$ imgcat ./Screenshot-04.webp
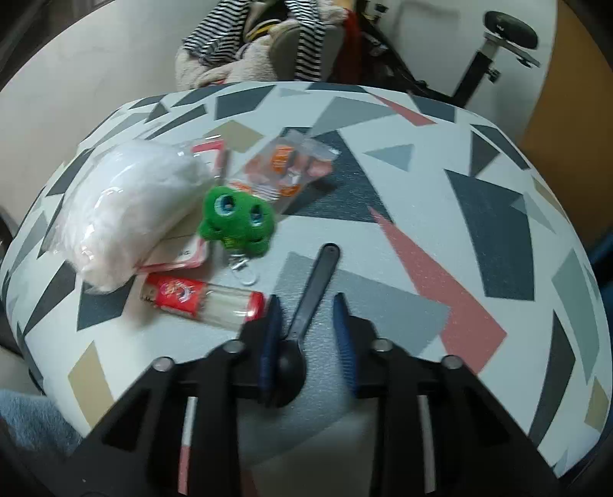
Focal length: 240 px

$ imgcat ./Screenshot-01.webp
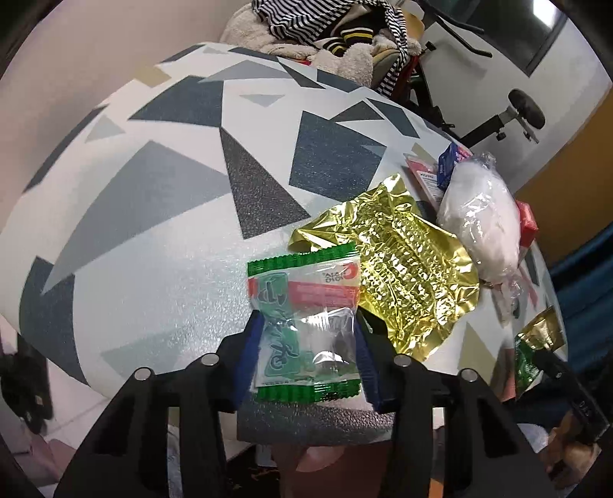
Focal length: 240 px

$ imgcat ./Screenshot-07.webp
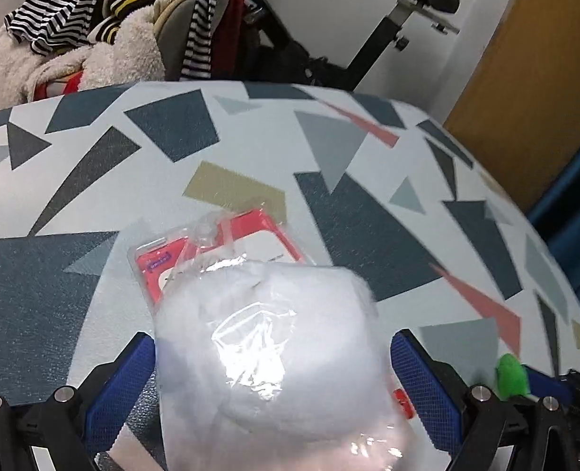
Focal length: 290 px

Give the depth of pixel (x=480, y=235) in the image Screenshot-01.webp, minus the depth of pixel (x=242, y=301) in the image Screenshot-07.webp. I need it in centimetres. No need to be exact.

5 cm

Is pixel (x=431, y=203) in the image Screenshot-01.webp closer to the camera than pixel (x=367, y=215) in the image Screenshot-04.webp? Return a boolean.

False

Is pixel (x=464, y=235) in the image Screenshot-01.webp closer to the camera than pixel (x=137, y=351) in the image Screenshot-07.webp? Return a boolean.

False

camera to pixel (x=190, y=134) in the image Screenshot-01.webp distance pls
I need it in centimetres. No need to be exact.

18 cm

